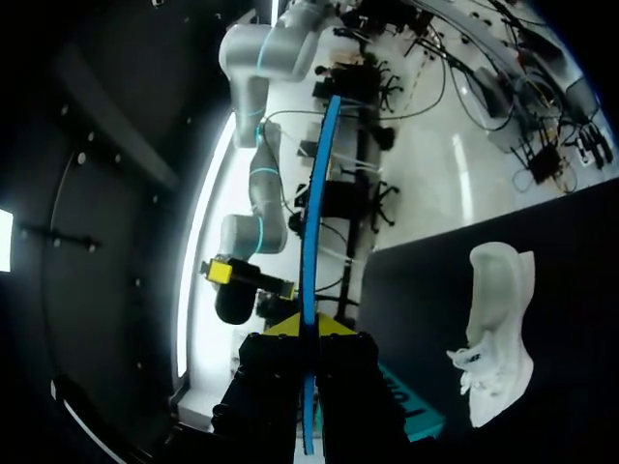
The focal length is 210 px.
Estimate the real-world distance between the spot at pixel <454, 117> and the spot at pixel <451, 97>. Answer: Around 242 millimetres, point to point.
I want to know how far the spot at pixel <454, 117> is from the camera. Answer: Close to 1166 millimetres.
closer one? the spot at pixel <200, 111> / the spot at pixel <362, 323> Answer: The closer one is the spot at pixel <362, 323>.
how far is the spot at pixel <412, 158> from the spot at pixel <362, 323> in real life Answer: Estimated: 1835 millimetres.
What distance is the spot at pixel <190, 144> from the camera at? Answer: It's 2820 millimetres away.
